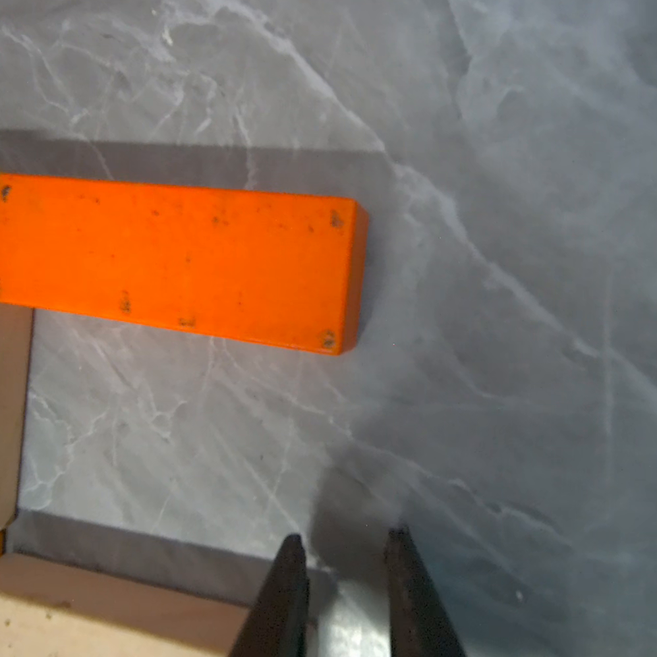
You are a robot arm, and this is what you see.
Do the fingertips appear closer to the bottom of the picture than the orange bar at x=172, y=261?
Yes.
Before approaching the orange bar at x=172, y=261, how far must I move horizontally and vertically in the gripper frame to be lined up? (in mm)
Go 38 millimeters left and 54 millimeters up.
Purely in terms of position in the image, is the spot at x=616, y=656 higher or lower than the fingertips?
The spot at x=616, y=656 is lower in the image.
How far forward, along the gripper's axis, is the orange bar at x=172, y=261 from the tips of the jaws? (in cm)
2.6 centimeters along the approach axis.
